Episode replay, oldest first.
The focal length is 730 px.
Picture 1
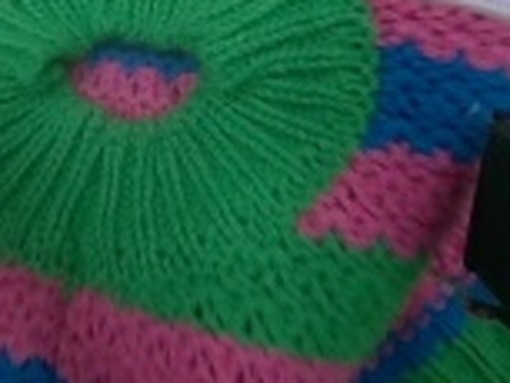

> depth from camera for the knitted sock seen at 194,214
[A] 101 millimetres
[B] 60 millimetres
A
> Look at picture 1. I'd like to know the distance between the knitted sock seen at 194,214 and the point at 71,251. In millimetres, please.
19 millimetres
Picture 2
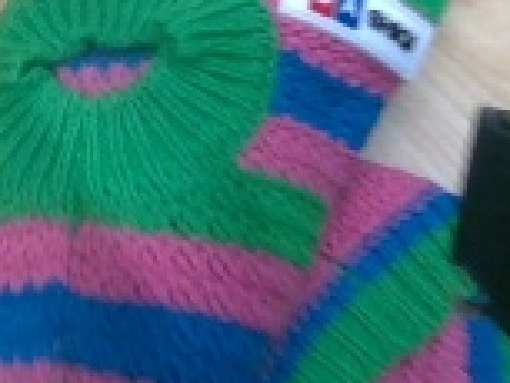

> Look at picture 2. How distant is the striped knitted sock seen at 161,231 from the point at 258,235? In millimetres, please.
19 millimetres
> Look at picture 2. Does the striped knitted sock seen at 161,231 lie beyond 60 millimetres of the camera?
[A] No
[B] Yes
B
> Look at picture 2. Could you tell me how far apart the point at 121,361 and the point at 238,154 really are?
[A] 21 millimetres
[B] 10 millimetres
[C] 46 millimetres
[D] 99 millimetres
C
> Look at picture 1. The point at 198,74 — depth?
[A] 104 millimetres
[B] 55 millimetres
A
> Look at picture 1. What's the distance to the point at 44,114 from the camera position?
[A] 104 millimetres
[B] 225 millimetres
A
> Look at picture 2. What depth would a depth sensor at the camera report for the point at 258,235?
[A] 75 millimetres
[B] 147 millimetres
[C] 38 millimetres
B
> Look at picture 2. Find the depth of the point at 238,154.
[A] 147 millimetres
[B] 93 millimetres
A
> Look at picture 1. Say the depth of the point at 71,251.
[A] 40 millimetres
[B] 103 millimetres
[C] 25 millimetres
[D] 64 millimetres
B
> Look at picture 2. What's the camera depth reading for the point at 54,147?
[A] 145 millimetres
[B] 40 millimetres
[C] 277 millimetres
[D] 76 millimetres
A
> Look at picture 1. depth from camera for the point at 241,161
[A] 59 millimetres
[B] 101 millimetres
B
